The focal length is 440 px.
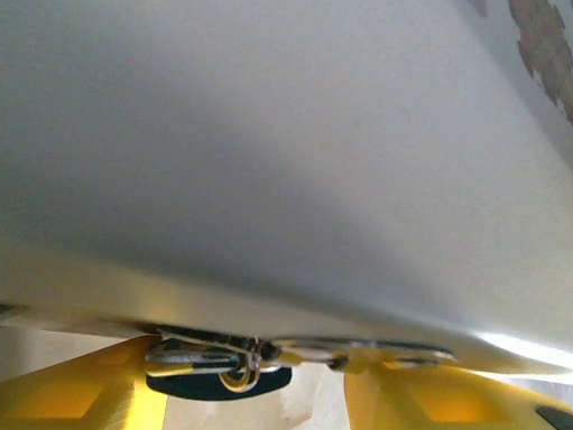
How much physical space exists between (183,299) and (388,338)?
32 millimetres

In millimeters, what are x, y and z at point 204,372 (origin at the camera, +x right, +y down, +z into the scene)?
(-15, 29, 81)

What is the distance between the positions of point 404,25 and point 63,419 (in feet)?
0.241

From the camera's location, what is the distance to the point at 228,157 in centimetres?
4.2

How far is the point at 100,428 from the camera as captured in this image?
0.191 ft

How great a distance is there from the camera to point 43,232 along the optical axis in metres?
0.035

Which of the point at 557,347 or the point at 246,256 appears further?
the point at 557,347

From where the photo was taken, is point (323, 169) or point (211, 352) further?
point (211, 352)

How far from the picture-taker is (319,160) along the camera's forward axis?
0.161 ft

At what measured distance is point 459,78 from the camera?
72mm

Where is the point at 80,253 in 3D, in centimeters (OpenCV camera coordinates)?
(-1.8, 0.3, 3.7)

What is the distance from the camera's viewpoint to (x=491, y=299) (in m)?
0.068

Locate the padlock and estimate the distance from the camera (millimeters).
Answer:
(220, 365), 80 millimeters

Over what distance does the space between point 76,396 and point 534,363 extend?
0.258 ft

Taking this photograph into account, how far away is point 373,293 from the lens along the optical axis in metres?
0.052

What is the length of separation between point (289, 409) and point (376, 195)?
0.314 feet

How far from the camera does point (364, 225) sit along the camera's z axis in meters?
0.052

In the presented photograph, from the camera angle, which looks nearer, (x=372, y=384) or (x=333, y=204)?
(x=333, y=204)
